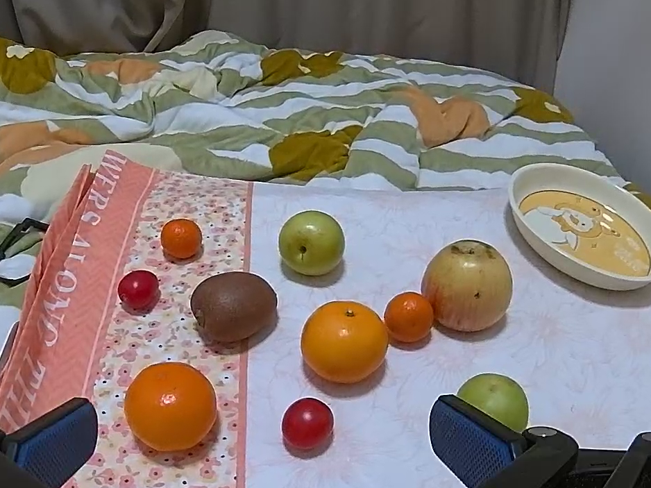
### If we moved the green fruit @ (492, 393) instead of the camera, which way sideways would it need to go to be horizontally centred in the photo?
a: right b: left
b

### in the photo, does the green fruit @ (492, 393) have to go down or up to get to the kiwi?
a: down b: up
b

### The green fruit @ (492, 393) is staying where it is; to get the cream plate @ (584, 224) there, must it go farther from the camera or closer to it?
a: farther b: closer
b

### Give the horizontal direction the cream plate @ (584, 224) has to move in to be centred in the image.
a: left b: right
a

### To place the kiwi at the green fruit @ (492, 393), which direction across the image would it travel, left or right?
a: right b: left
a

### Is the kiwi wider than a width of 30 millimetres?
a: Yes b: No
a

